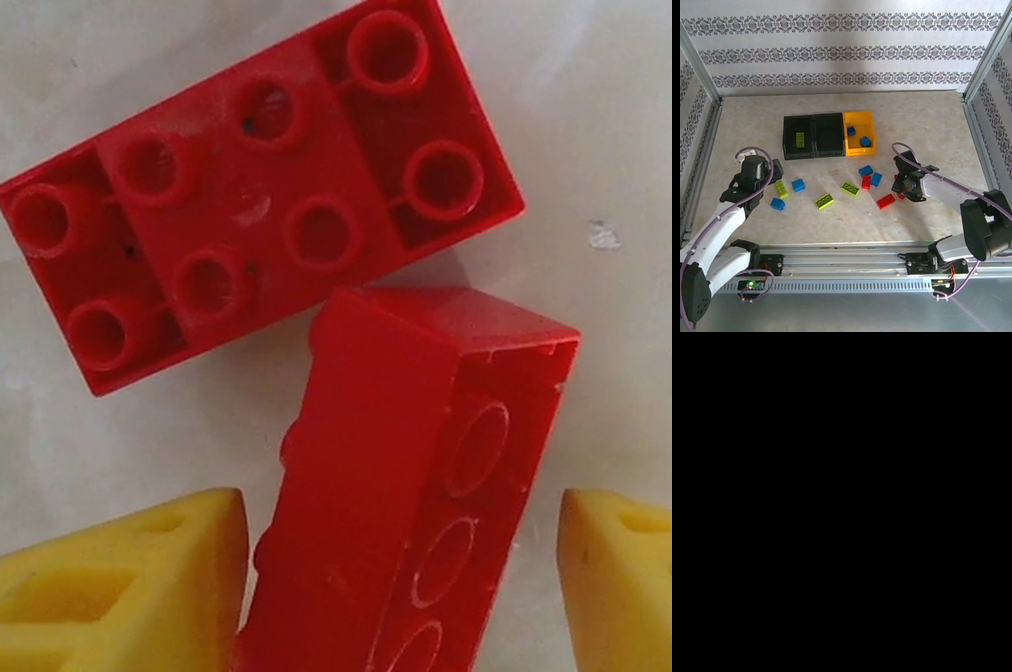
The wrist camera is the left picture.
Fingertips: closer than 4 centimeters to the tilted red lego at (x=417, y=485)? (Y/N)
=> Y
